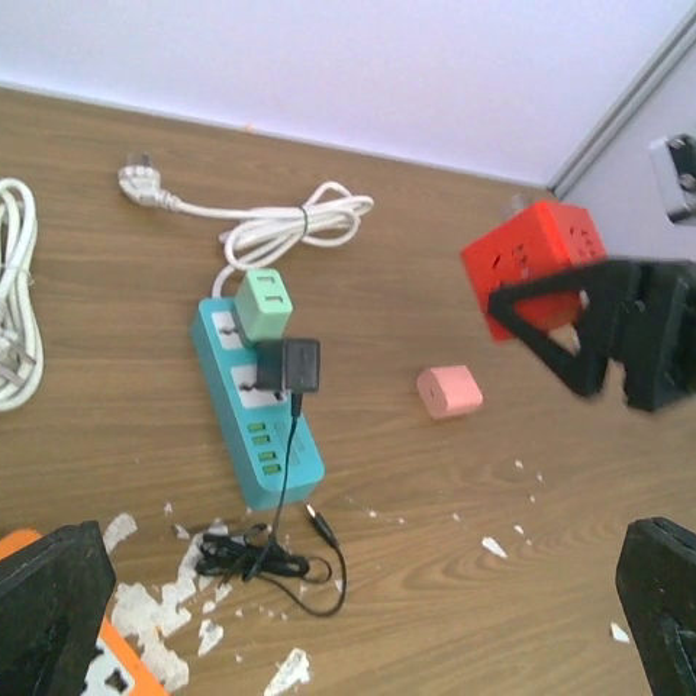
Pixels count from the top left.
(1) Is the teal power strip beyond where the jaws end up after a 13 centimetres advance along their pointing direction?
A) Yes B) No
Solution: A
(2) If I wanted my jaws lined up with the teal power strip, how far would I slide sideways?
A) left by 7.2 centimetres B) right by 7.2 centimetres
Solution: A
